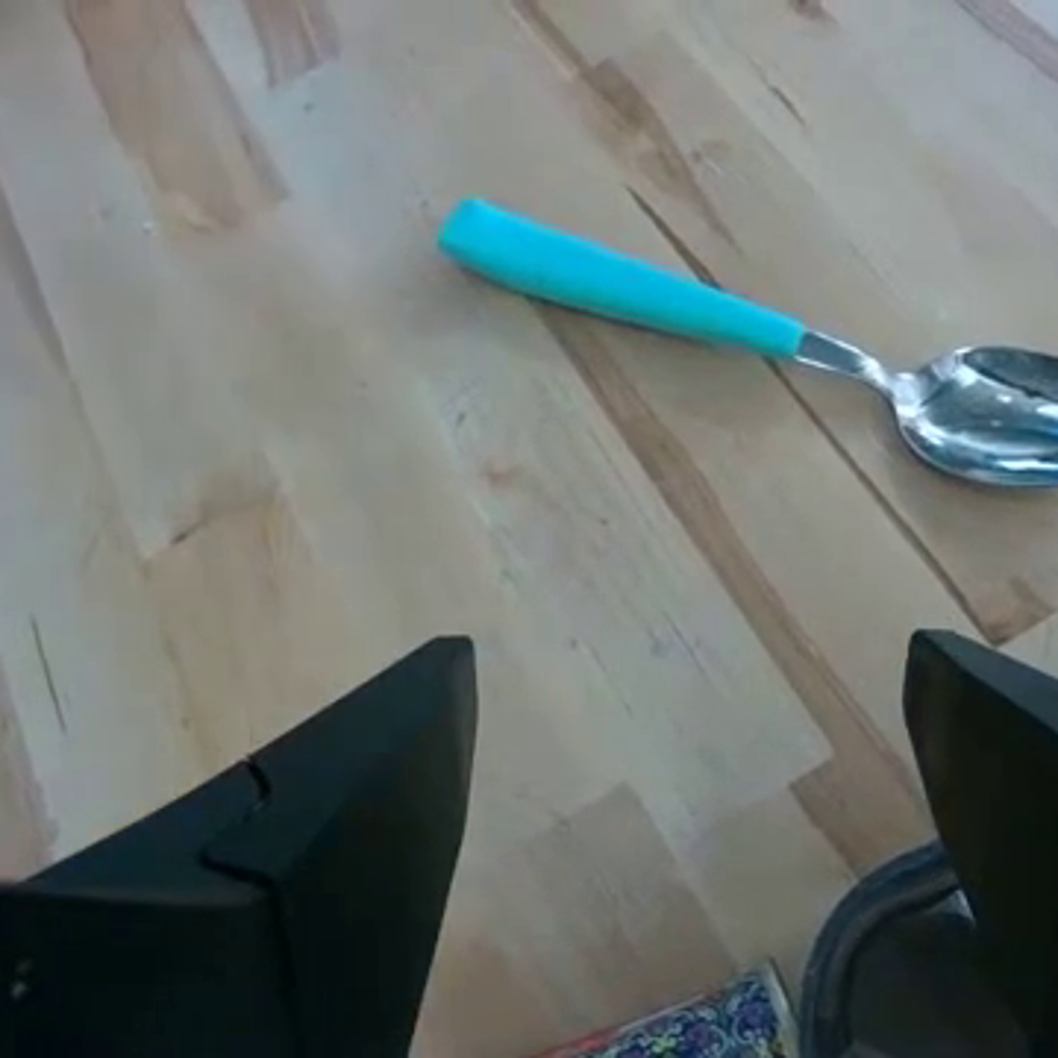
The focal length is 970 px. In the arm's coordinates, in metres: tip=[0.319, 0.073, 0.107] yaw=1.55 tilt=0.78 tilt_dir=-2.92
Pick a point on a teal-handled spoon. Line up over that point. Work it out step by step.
Teal-handled spoon: pixel (789, 333)
Where the gripper would land: (785, 802)
Gap right in the picture: about 0.009 m
Gap up in the picture: about 0.114 m
Picture right, in the arm's axes = (cos(yaw), sin(yaw)) = (cos(1.55), sin(1.55)) = (0.021, 1.000)
Picture up, in the arm's axes = (-sin(yaw), cos(yaw)) = (-1.000, 0.021)
Move = gap right * picture right + gap up * picture up = 0.009 * (0.021, 1.000) + 0.114 * (-1.000, 0.021) = (-0.114, 0.011) m
Goal = tip + move = (0.319, 0.073) + (-0.114, 0.011) = (0.205, 0.084) m
Length of the move = sqrt((-0.114)^2 + 0.011^2) = 0.115 m
Lined up to begin with (within 0.02 m)? 0.115 >= 0.02, so no
